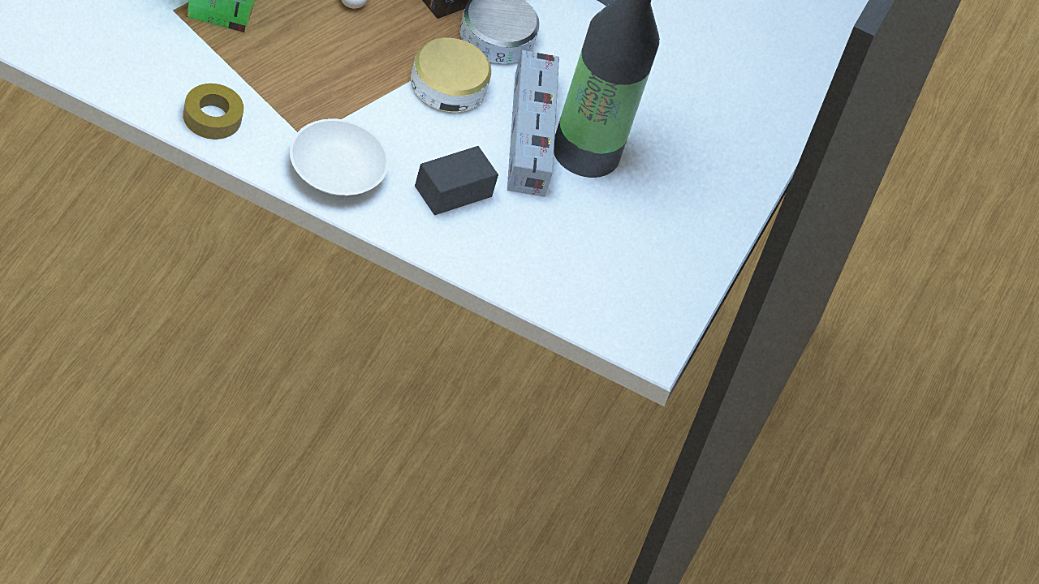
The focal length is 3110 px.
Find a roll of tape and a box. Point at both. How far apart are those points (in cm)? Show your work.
Roll of tape: at (207, 122), depth ≈ 327.9 cm
Box: at (456, 180), depth ≈ 327.1 cm
Difference across the image ≈ 27.0 cm
Depth difference = 327.9 - 327.1 = 0.8 cm
Straight-line distance = √(difference across the image² + depth difference²) = √(27.0² + 0.8²) = 27.0 cm
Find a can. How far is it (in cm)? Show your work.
Pixel: (500, 27)
Edge pixels: (459, 31), (537, 31)
Size in the image = 537 - 459 = 78 px
Physical size ≈ 8.6 cm
Distance = focal length × physical size / size in the image = 3110 × 8.6 / 78 = 342.9 cm
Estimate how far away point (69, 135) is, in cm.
445.8
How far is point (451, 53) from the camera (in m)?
3.388
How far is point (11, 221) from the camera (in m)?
4.339
